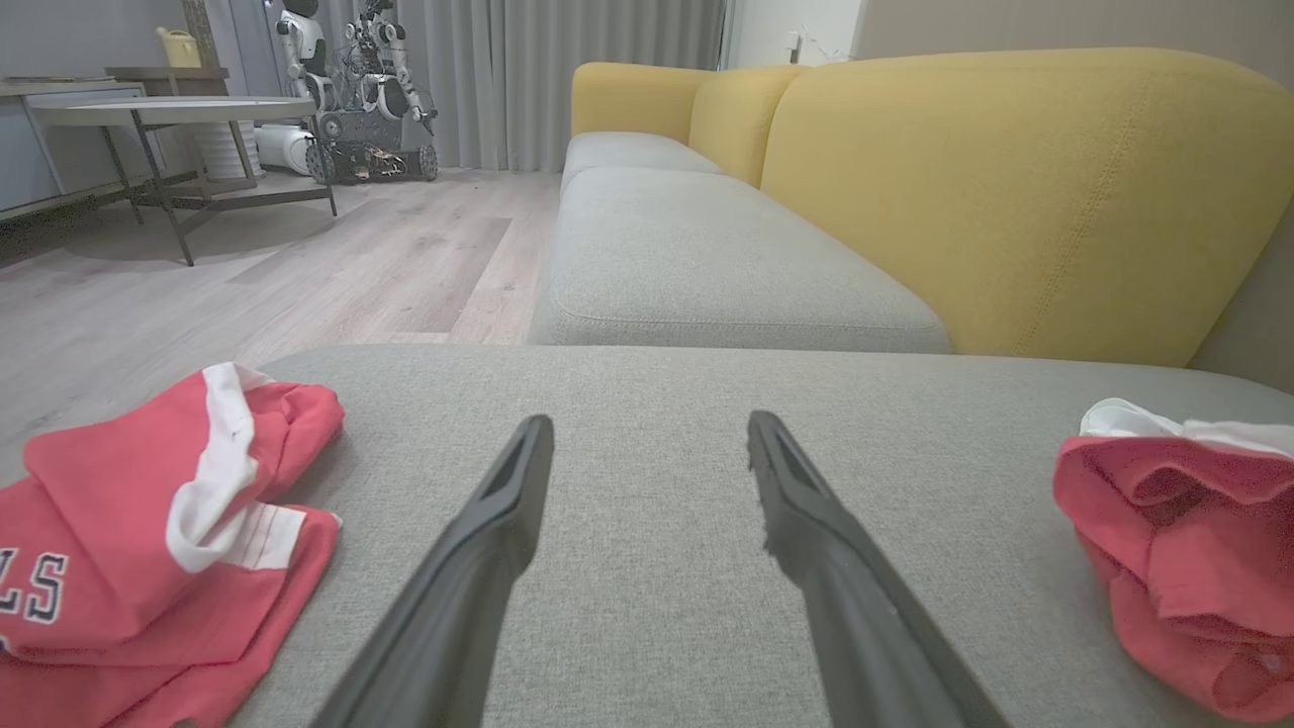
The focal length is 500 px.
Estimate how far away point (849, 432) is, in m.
0.326
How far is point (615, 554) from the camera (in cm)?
23.4
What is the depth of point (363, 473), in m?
0.274
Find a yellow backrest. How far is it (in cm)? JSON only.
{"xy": [1010, 201], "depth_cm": 61.3}
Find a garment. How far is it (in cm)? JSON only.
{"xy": [1174, 546], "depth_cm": 18.4}
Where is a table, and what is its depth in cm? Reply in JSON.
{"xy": [172, 107], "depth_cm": 137.9}
